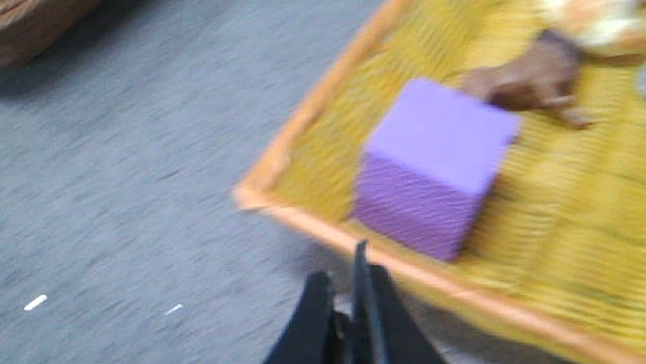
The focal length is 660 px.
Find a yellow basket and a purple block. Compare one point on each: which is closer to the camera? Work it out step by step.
Yellow basket: at (615, 255), depth ≈ 36.2 cm
Purple block: at (435, 153), depth ≈ 32.3 cm
Comparison: 32.3 < 36.2
Closer: purple block
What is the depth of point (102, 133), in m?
0.437
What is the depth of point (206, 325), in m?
0.344
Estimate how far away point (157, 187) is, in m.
0.406
